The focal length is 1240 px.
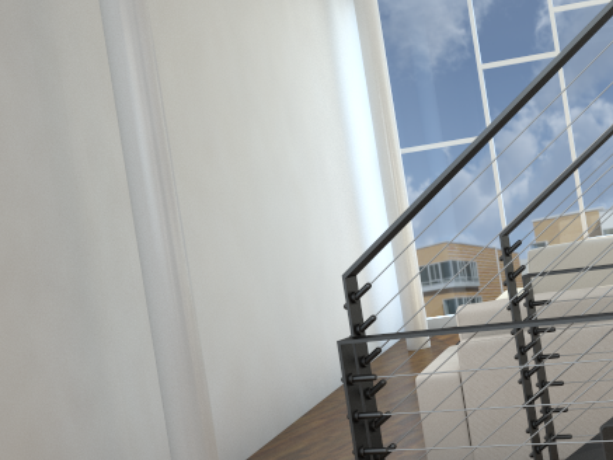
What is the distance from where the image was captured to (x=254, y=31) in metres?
6.17

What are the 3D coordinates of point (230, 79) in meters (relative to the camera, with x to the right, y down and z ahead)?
(-0.34, -0.69, 5.69)

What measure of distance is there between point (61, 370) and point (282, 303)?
7.67ft

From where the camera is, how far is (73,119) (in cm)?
403

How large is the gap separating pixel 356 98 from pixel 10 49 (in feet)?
15.6

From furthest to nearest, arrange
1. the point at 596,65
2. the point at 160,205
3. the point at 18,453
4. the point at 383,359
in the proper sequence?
the point at 596,65, the point at 383,359, the point at 160,205, the point at 18,453

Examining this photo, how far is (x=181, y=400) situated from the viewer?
3.83 metres

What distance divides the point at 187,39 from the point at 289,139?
1414mm

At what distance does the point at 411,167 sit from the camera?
880 centimetres

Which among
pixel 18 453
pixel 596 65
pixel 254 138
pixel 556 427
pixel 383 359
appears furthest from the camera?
pixel 596 65

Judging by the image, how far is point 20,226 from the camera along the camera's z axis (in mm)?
3590

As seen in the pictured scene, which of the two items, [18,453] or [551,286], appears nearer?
[18,453]

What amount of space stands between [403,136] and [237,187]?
3.43 metres

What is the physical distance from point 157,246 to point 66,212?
31 cm

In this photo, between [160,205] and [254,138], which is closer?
[160,205]

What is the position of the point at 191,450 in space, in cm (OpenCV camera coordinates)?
(-35, 68, 383)

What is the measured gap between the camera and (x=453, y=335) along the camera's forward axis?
26.9ft

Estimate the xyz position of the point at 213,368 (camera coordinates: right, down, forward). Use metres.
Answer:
(-0.36, 0.55, 4.93)

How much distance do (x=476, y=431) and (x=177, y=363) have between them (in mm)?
1105

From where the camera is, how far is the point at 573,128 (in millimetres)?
8502

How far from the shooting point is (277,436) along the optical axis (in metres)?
5.54

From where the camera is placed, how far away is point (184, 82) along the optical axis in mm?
5085

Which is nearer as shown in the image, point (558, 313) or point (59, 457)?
point (59, 457)
